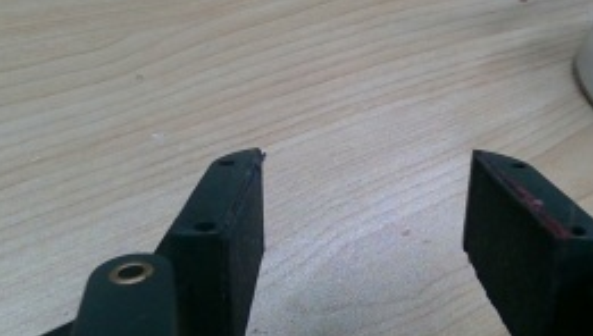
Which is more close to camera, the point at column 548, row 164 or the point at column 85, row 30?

point at column 548, row 164

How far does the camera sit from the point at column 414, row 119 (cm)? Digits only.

17.8

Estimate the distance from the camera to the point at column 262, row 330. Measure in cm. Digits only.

12.7

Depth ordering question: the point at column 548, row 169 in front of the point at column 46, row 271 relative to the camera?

no

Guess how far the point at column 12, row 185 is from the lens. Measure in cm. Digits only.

15.1

